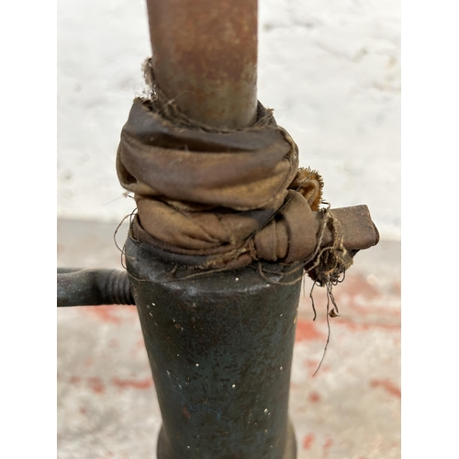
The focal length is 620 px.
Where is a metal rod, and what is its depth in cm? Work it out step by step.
Position in the image: (93, 287)
Endpoints: (57, 285), (129, 288)
Span in pixels = √((129 − 57)² + (288 − 285)²) = 72 px
Physical span ≈ 3.4 cm
Depth = focal length × physical span / span in pixels = 620 × 3.4 / 72 = 29.3 cm
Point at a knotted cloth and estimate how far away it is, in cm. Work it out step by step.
Position in the image: (216, 187)
Endpoints: (120, 141), (317, 235)
Span in pixels = √((317 − 120)² + (235 − 141)²) = 218 px
Physical span ≈ 7.9 cm
Depth = focal length × physical span / span in pixels = 620 × 7.9 / 218 = 22.5 cm
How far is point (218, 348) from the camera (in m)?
0.244
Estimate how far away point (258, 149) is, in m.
0.222
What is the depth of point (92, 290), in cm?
29.6
